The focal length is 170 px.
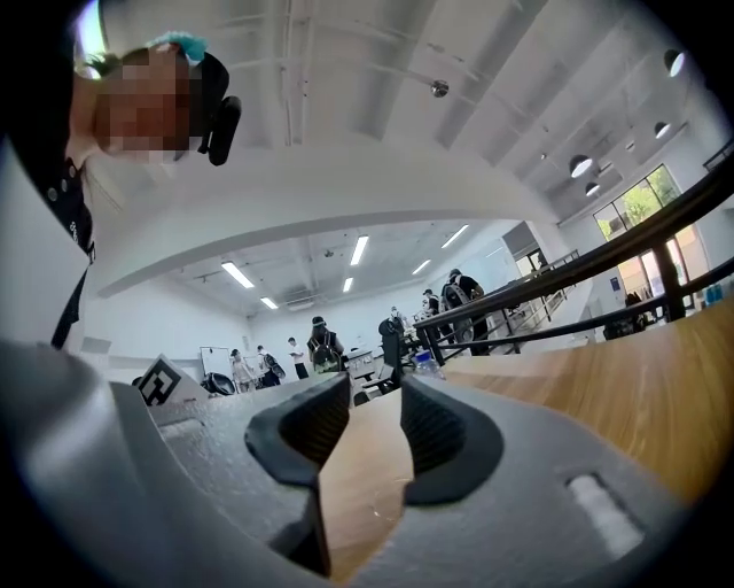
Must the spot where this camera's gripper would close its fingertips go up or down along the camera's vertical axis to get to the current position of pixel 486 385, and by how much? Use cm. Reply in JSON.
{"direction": "down", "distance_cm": 26.7}

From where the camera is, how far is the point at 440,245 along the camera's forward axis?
5.548 m

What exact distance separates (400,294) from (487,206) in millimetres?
4044

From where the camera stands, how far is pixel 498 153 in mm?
2795

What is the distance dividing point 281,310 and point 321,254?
96.94 inches

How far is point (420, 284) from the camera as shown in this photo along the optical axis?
6.363 meters

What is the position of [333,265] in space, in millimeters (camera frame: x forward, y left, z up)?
(5063, 1109, 738)

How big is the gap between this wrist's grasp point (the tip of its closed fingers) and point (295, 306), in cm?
584.3

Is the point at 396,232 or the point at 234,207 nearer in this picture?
the point at 234,207

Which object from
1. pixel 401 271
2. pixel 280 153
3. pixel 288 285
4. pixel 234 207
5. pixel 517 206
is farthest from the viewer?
pixel 401 271

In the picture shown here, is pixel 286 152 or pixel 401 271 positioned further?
pixel 401 271

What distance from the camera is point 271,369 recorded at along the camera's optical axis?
14.630ft

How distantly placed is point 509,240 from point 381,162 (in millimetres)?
4594

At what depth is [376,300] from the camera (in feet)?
19.209

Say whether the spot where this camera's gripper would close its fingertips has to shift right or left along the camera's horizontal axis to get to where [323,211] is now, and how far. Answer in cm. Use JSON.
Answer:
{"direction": "left", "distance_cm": 44.6}

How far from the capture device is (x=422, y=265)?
5.931 metres

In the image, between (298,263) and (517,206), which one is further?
(298,263)

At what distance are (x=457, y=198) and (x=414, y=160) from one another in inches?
34.13

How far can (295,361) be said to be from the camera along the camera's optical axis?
4.944 metres

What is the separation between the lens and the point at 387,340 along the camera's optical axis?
1.819m

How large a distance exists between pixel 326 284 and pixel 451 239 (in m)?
4.229

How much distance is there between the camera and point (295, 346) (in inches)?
201.04

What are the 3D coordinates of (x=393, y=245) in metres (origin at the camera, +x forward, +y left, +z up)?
(5.010, -0.697, 1.345)

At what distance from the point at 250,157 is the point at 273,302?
4396 millimetres

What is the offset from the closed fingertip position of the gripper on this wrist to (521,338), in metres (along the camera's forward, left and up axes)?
(0.556, -0.731, -0.176)

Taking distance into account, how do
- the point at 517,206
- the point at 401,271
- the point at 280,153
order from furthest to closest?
the point at 401,271 > the point at 517,206 > the point at 280,153

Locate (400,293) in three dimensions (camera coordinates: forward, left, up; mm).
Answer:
(6084, -1081, -100)
